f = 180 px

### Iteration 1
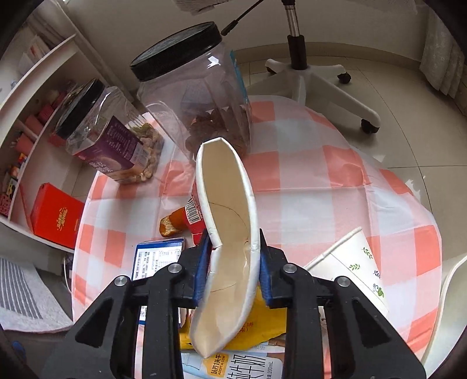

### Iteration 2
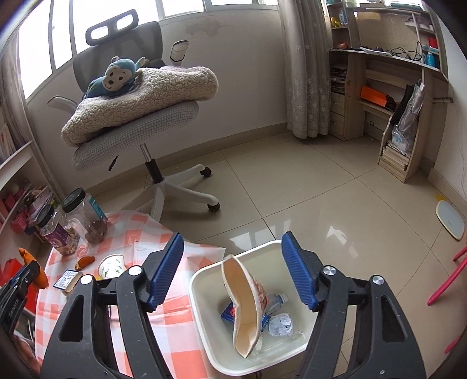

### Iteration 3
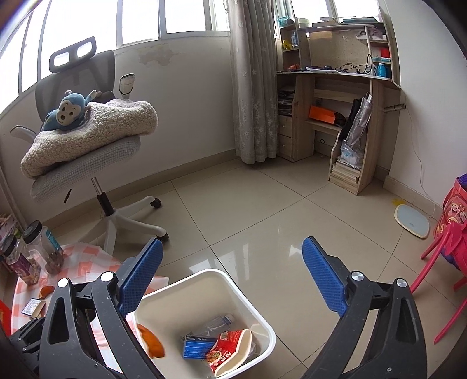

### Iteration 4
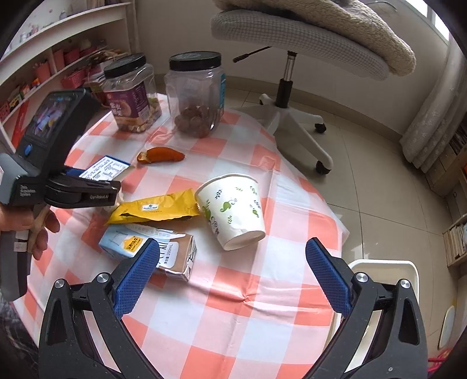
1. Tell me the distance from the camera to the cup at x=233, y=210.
19.8 cm
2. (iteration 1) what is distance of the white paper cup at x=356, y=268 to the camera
9.9 cm
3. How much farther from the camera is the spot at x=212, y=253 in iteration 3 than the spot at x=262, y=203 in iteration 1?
53.3 cm
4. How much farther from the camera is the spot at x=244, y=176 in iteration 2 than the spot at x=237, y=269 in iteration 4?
81.3 cm
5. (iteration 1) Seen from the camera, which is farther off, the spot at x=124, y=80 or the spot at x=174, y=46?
the spot at x=124, y=80
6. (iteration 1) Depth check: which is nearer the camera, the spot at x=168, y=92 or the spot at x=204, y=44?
the spot at x=204, y=44
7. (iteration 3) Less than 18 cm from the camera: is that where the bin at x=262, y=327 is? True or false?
false
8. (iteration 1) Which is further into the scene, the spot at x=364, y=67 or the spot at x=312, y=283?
the spot at x=364, y=67
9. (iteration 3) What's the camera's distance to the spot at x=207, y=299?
37.2 cm
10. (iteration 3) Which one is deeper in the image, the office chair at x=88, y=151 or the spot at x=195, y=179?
the spot at x=195, y=179
